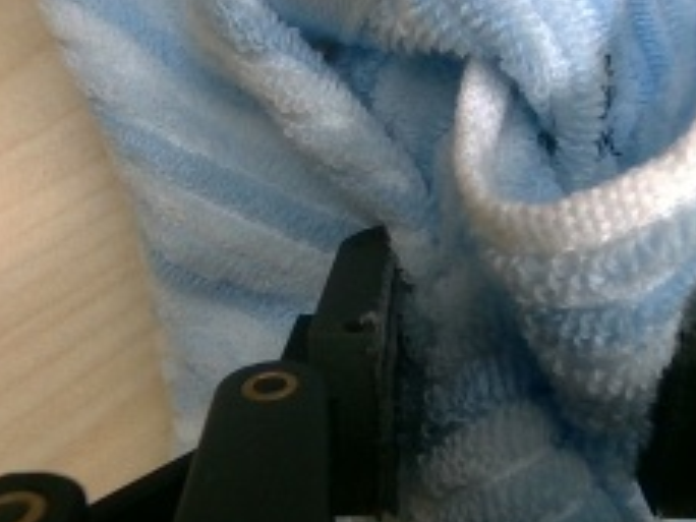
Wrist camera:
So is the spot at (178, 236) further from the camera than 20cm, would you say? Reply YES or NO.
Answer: NO
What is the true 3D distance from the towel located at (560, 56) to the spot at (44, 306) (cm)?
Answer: 12.7cm
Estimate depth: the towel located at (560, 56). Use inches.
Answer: 3.1in
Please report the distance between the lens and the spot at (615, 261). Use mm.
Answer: 66mm
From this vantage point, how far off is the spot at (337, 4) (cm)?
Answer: 8.6cm
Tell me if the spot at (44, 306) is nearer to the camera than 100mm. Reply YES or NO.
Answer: NO
